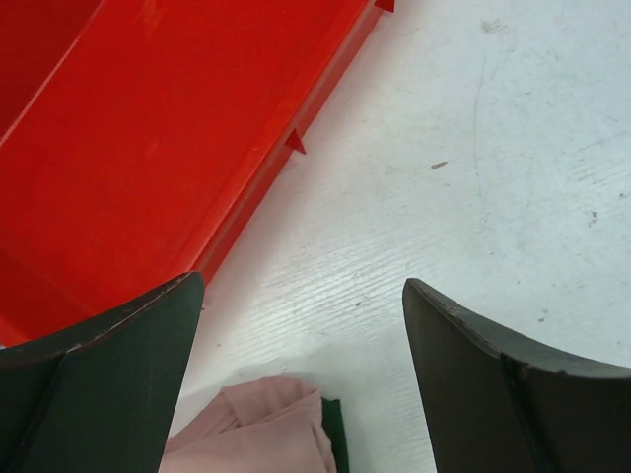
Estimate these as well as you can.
Input: How far apart, point to point, are the spot at pixel (94,416) and the spot at pixel (536,156) in cm? Roughly is fine.
Output: 31 centimeters
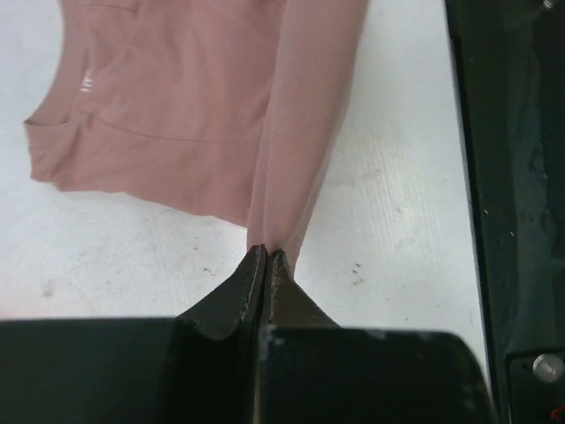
Input: How far apart, point to point, are the spot at pixel (71,51) and the spot at pixel (458,129) in cm? Roughly is fine.
Output: 38 centimeters
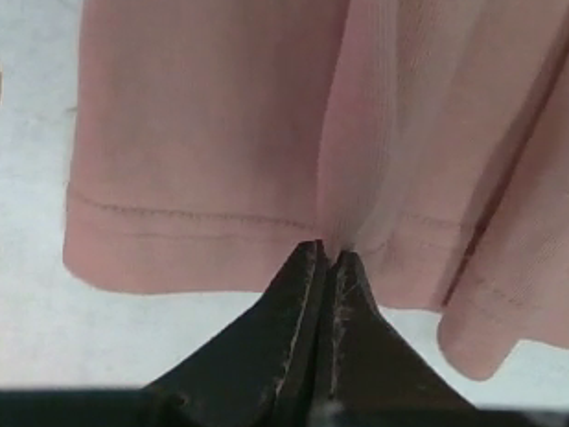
Input: How far apart, point to point, are the spot at pixel (293,59) and the spot at pixel (221,315) in cm? Roughly is fine.
Output: 9 centimeters
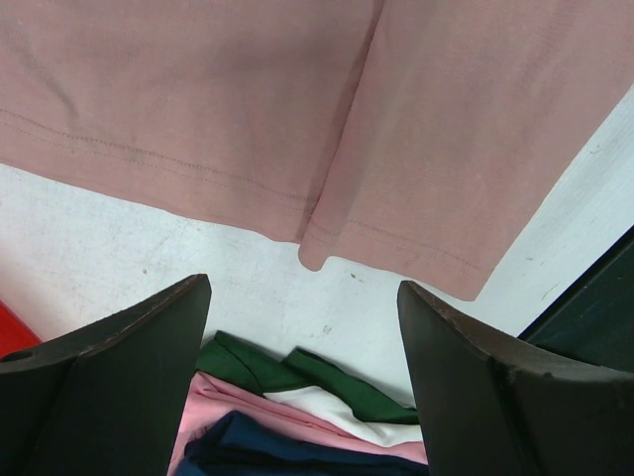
Input: How far apart, point to point, are the spot at pixel (346,225) and the spot at pixel (356,294) in cm? Roughly is fine.
Output: 6 centimeters
